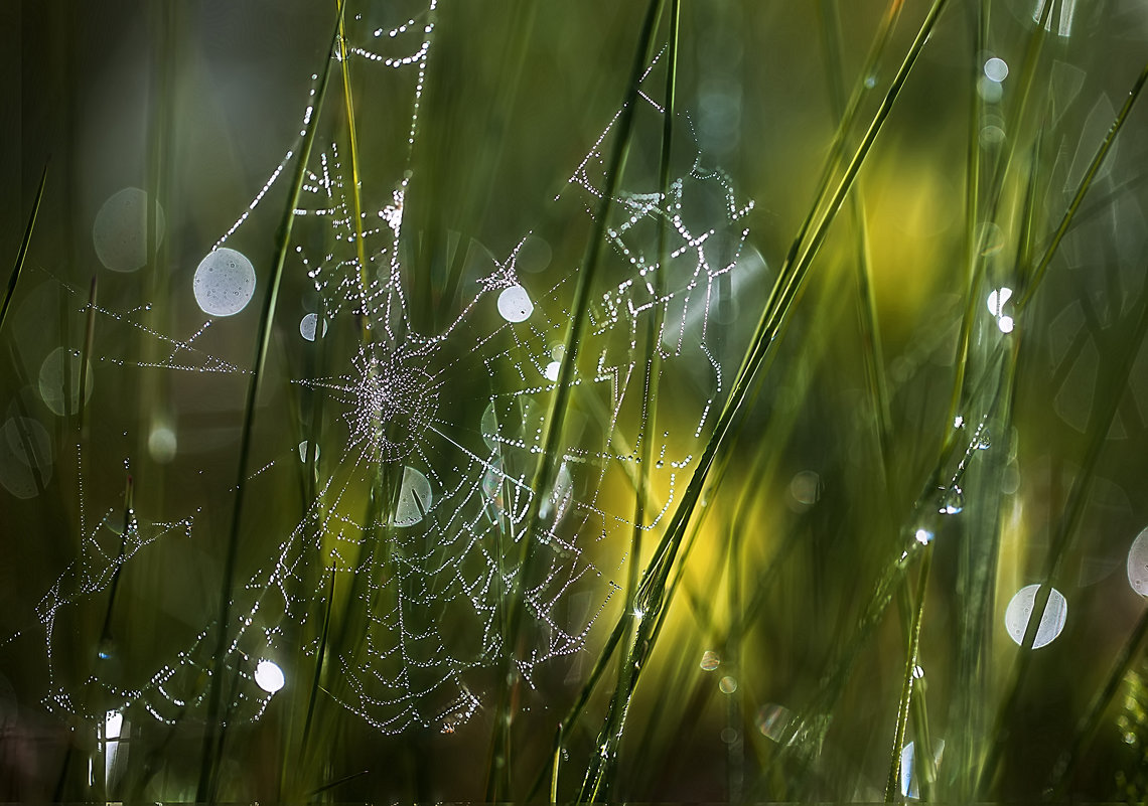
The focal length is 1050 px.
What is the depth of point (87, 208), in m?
0.232
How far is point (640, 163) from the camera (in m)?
0.227
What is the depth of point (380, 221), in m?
0.228
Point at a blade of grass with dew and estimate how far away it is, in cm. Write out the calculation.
Pixel: (764, 339)
Opposite edges: (631, 660), (940, 0)
Span in pixels = √((940 - 631)² + (660 - 0)²) = 729 px
True span ≈ 13.0 cm
Distance from the camera = focal length · true span / span in pixels = 1050 · 13.0 / 729 = 18.7 cm
